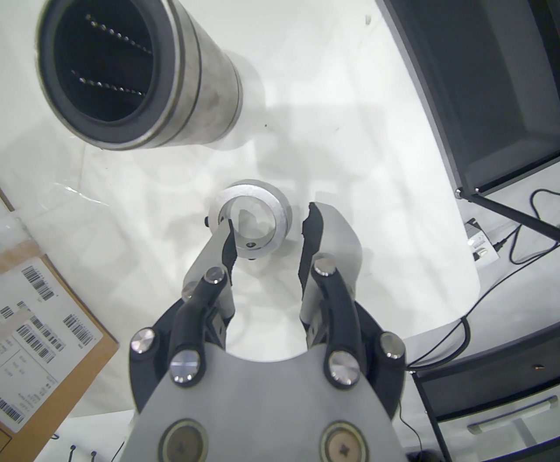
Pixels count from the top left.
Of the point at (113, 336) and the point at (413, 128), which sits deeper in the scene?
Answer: point at (113, 336)
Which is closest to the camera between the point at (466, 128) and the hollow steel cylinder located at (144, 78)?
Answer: hollow steel cylinder located at (144, 78)
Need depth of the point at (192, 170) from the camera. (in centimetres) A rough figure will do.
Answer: 13
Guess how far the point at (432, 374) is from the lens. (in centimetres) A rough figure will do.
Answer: 80
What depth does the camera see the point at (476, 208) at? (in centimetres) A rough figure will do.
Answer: 62
